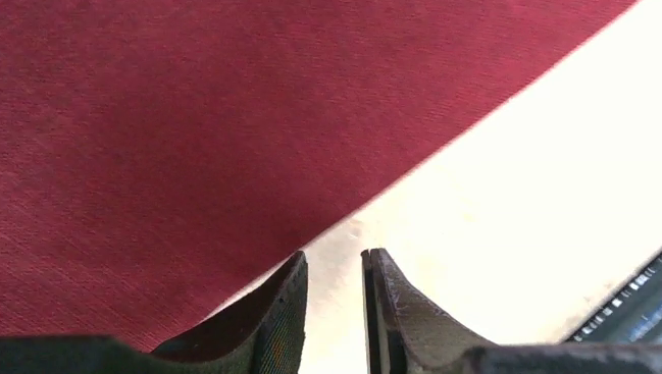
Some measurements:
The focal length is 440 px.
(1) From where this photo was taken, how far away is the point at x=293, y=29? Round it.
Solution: The camera is 0.12 m from the point at x=293, y=29.
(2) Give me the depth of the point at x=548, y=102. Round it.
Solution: Its depth is about 0.18 m.
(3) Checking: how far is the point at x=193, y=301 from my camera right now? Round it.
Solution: Looks like 0.15 m.
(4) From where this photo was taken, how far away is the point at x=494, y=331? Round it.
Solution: 0.26 m, roughly.
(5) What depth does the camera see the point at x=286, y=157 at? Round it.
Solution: Its depth is about 0.14 m.
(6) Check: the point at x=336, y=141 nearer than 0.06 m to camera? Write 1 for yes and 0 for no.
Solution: 0
